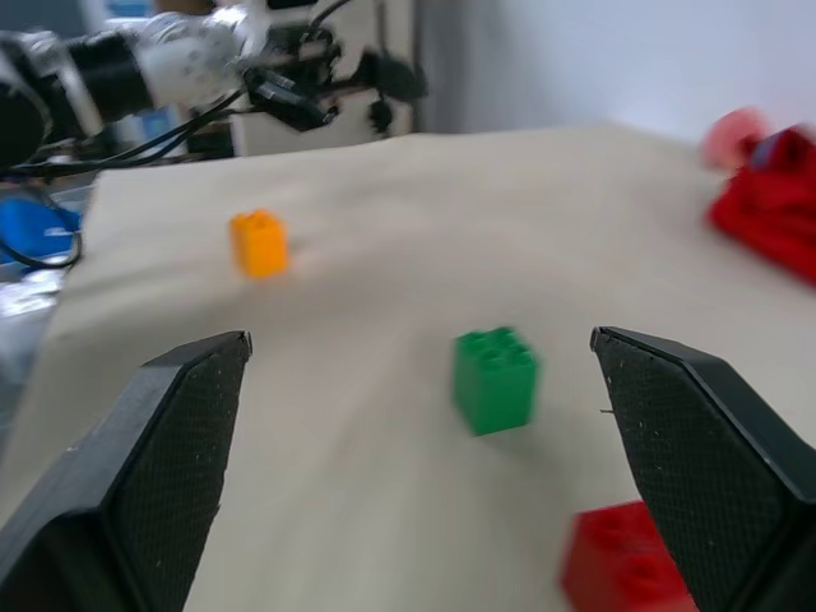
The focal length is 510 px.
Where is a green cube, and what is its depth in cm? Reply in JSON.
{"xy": [496, 379], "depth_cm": 22.4}
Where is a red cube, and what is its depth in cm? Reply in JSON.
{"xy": [631, 569], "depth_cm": 14.3}
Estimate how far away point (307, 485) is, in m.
0.21
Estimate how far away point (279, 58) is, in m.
0.37
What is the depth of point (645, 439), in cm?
8.3
